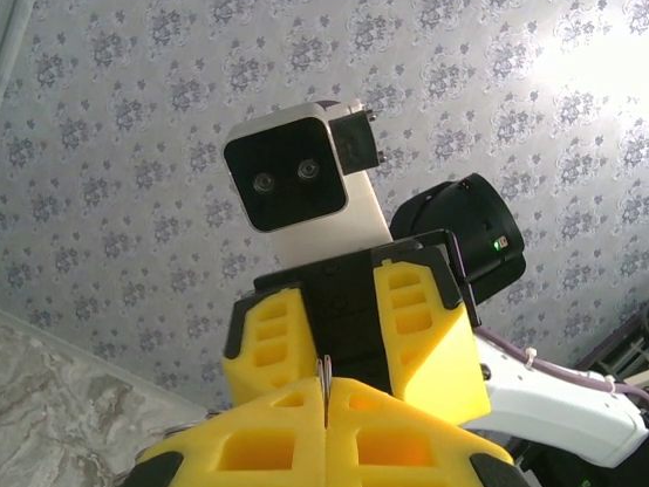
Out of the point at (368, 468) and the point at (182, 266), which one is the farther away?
It would be the point at (182, 266).
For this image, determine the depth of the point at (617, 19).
Roughly 575 millimetres.
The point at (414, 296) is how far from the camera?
It's 151 millimetres away.
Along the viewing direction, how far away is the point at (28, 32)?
Approximately 591 millimetres.
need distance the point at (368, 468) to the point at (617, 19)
It's about 705 millimetres.
